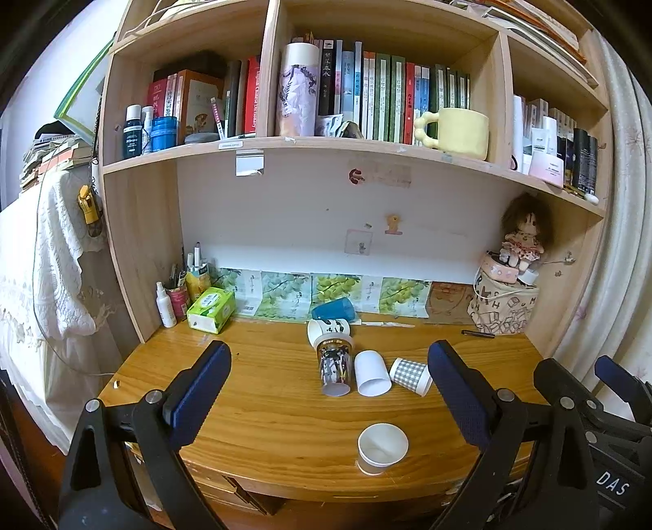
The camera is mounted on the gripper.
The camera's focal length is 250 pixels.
[INFO] depth of the point at (243, 112): 42 cm.
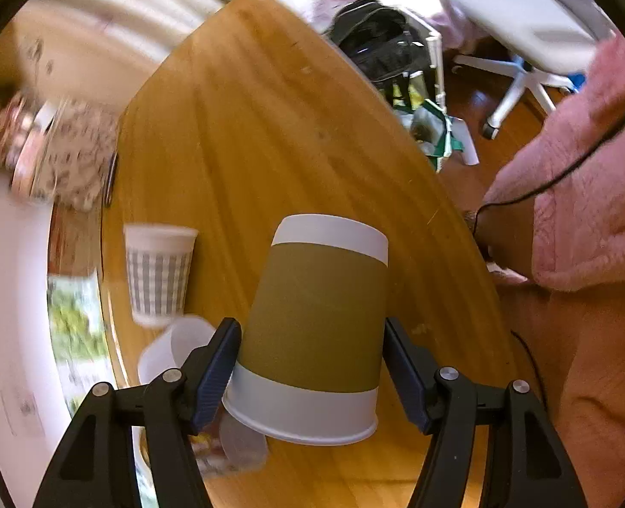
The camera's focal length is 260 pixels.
[INFO] depth of the point at (354, 230): 10 cm.
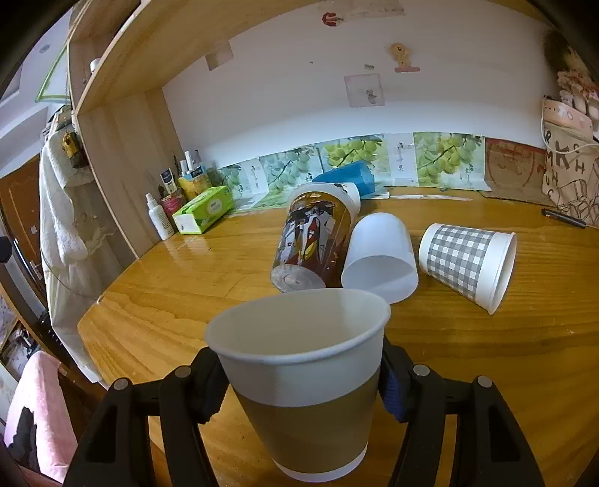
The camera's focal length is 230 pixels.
[INFO] depth of the point at (468, 231): 16 cm.
